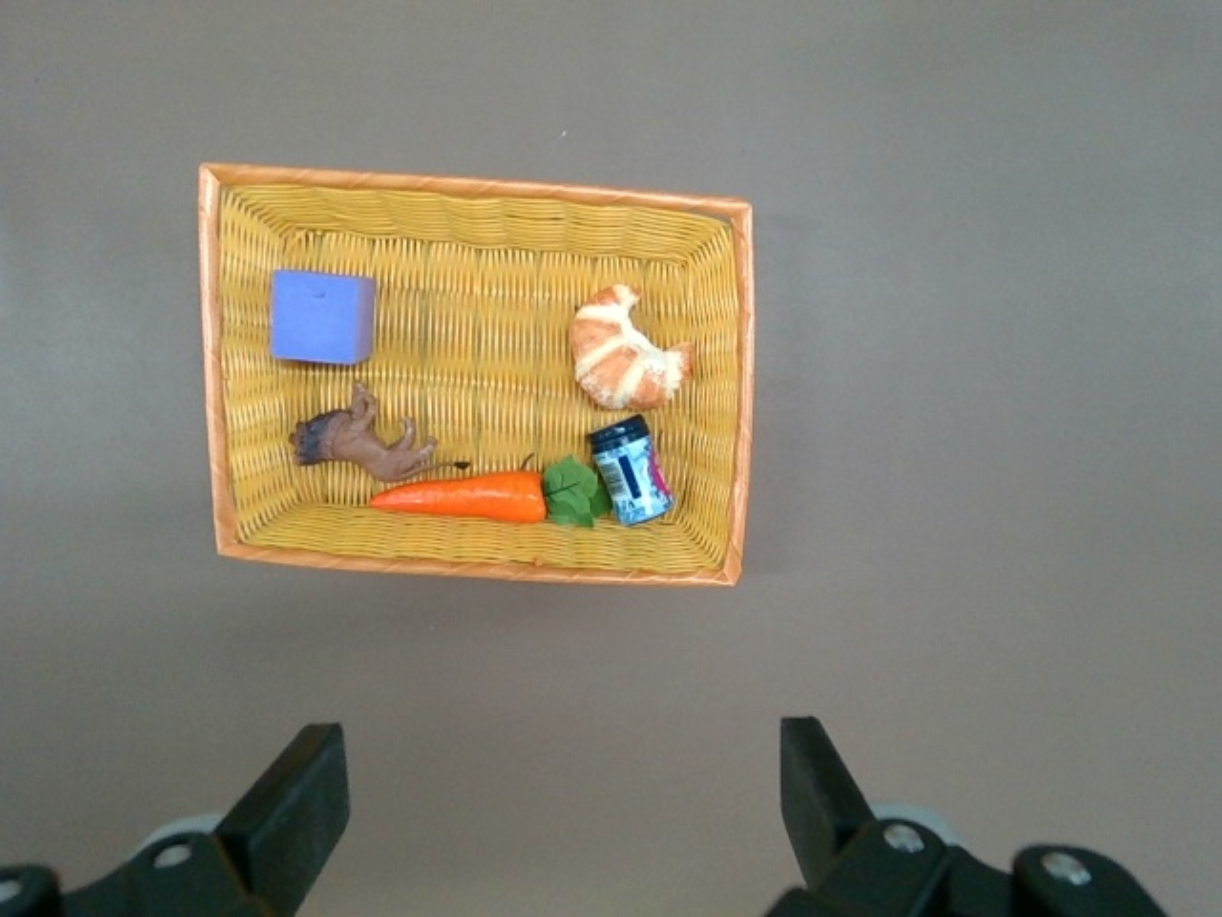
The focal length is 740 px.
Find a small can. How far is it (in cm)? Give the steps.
Position in the image: (625, 457)
Endpoints: (613, 424), (651, 518)
Size in pixels = √((651 - 613)² + (518 - 424)²) = 101 px
Real size ≈ 7.8 cm
Depth = focal length · real size / size in pixels = 740 · 7.8 / 101 = 57.1 cm
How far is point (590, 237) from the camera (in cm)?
56.6
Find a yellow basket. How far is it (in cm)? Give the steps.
Position in the image: (482, 266)
Endpoints: (204, 362), (752, 393)
Size in pixels = √((752 - 204)² + (393 - 362)²) = 549 px
Real size ≈ 39.4 cm
Depth = focal length · real size / size in pixels = 740 · 39.4 / 549 = 53.1 cm
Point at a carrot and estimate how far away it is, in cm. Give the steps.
Position in the image: (503, 495)
Endpoints: (375, 496), (543, 496)
Size in pixels = 543 - 375 = 168 px
Real size ≈ 13.6 cm
Depth = focal length · real size / size in pixels = 740 · 13.6 / 168 = 59.9 cm
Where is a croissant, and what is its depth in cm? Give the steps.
Position in the image: (621, 371)
Endpoints: (578, 311), (668, 396)
Size in pixels = √((668 - 578)² + (396 - 311)²) = 124 px
Real size ≈ 9.5 cm
Depth = focal length · real size / size in pixels = 740 · 9.5 / 124 = 56.7 cm
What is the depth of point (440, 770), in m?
0.632
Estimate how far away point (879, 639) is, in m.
0.631
